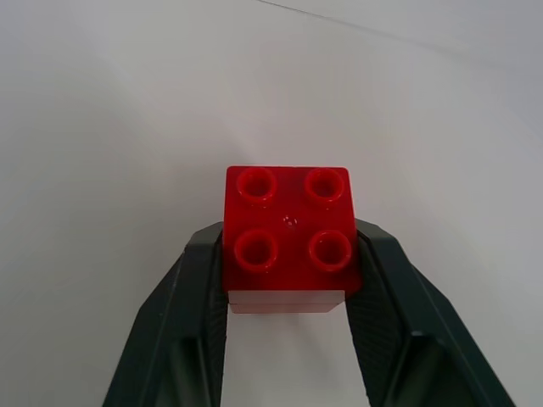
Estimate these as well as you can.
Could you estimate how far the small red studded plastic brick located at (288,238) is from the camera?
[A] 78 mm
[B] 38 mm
A
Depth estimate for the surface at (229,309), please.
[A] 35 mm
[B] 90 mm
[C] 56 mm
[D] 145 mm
B
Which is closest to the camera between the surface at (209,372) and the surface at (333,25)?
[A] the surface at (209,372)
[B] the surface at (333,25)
A
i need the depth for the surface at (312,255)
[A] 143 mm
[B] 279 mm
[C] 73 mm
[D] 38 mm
C
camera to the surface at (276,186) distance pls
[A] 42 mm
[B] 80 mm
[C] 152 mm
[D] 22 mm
B
